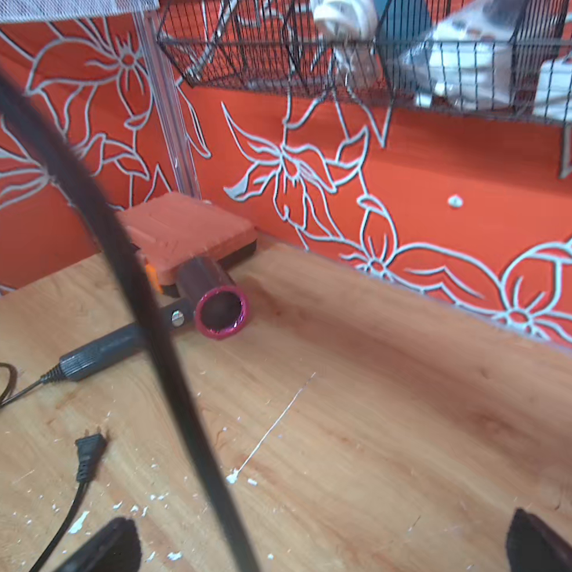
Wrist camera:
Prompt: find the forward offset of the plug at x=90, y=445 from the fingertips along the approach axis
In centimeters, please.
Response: 24.1 centimeters

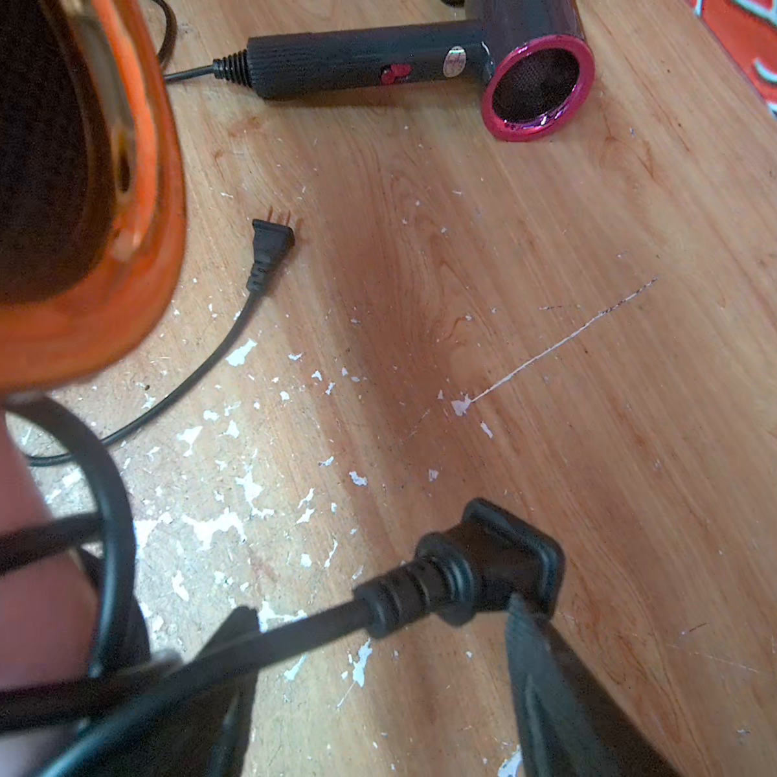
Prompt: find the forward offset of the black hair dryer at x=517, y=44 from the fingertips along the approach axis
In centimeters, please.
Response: 27.8 centimeters

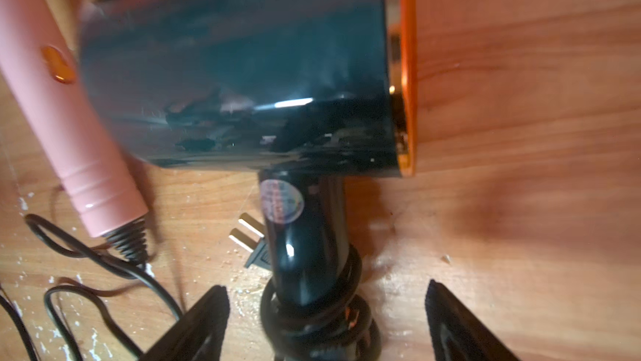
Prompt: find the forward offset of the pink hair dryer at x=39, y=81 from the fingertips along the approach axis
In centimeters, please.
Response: 9.5 centimeters

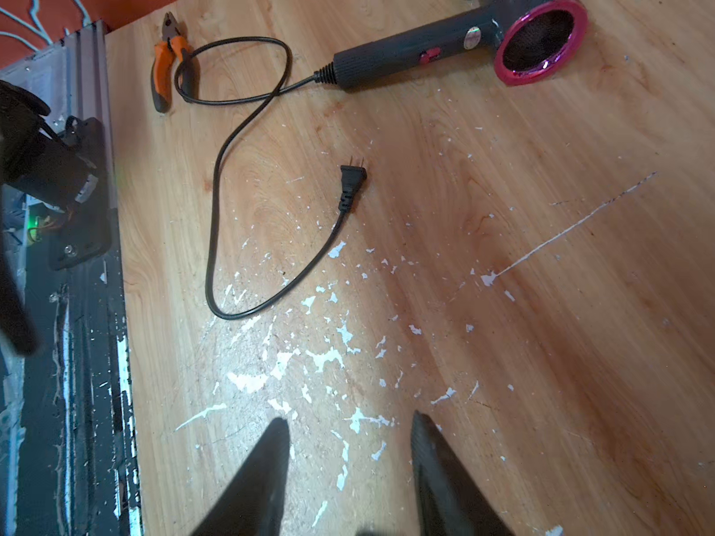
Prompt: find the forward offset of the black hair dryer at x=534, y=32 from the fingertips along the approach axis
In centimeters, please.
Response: 29.0 centimeters

